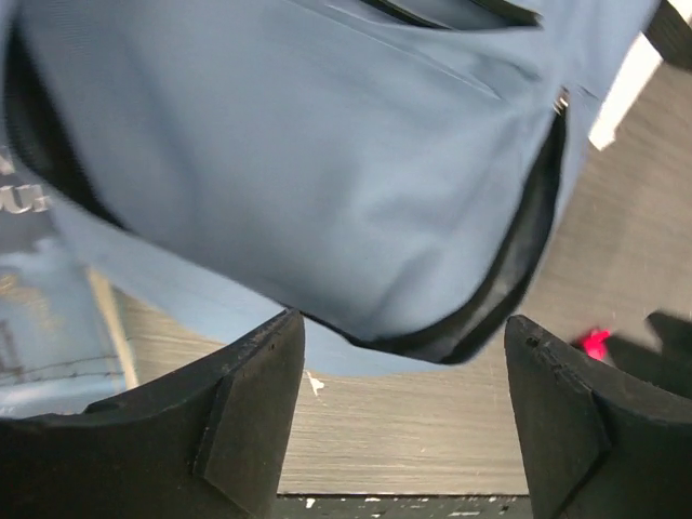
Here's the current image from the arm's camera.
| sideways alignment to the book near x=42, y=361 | 20.0 cm left. |
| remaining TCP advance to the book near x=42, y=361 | 3.9 cm. |
